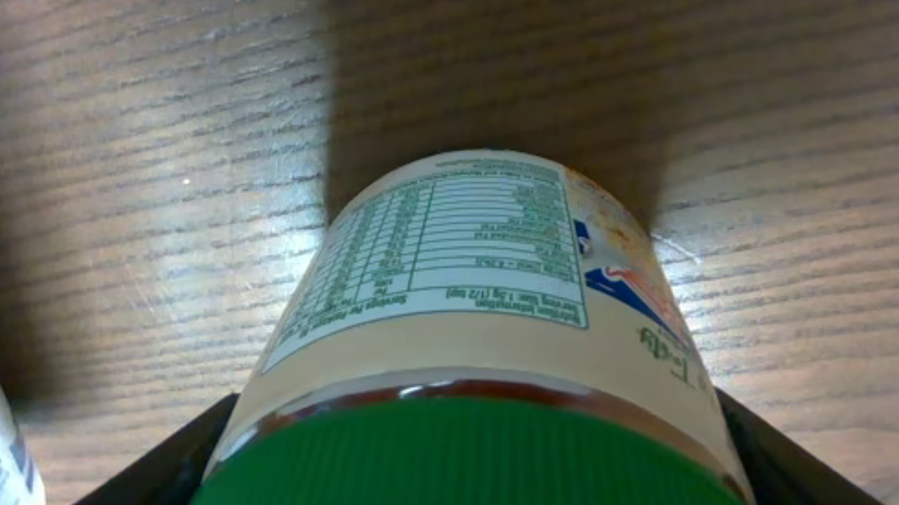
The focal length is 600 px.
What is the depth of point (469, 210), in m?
0.090
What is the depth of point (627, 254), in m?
0.093
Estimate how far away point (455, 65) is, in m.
0.101
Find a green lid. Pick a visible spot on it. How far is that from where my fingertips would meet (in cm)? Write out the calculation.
Where the fingertips would meet: at (461, 445), depth ≈ 9.5 cm
Green lid: at (409, 478), depth ≈ 5.6 cm
Forward = object depth - fingertip depth = 5.6 - 9.5 = -3.9 cm
Right of the fingertips ≈ -0.5 cm
Down from the fingertips ≈ -1.1 cm
Distance = sqrt(forward^2 + right^2 + down^2) = sqrt((-3.9)^2 + (-0.5)^2 + (-1.1)^2) = 4.1 cm
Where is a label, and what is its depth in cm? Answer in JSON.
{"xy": [455, 245], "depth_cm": 8.3}
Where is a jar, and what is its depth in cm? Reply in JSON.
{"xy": [478, 415], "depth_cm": 6.1}
